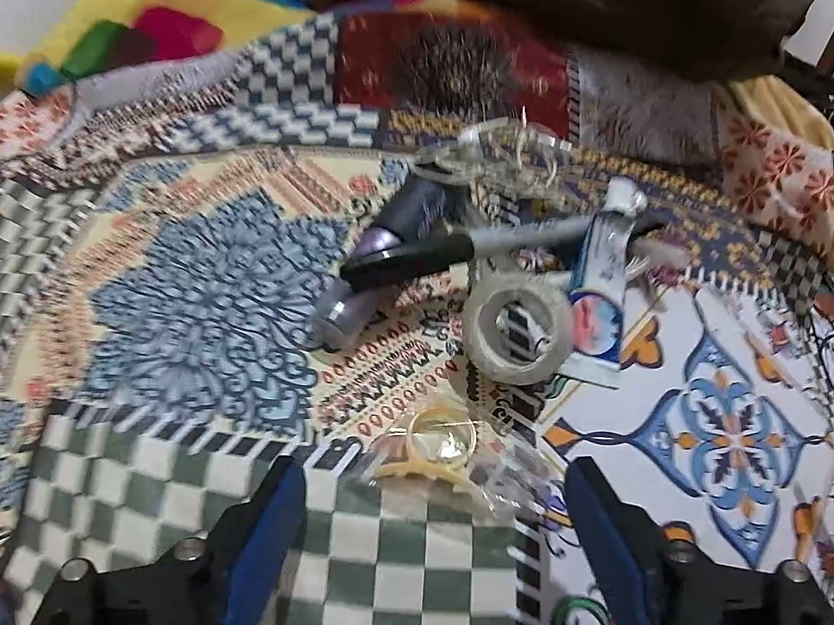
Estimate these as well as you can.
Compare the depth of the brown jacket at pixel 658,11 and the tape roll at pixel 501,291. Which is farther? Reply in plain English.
Looking at the brown jacket at pixel 658,11 and the tape roll at pixel 501,291, the one further back is the brown jacket.

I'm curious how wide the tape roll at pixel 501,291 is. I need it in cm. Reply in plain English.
To grasp the tape roll at pixel 501,291, the gripper must open about 3.8 cm.

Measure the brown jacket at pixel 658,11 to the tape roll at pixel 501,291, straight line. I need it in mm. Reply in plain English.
In the real scene, the brown jacket at pixel 658,11 and the tape roll at pixel 501,291 are separated by 329 mm, point to point.

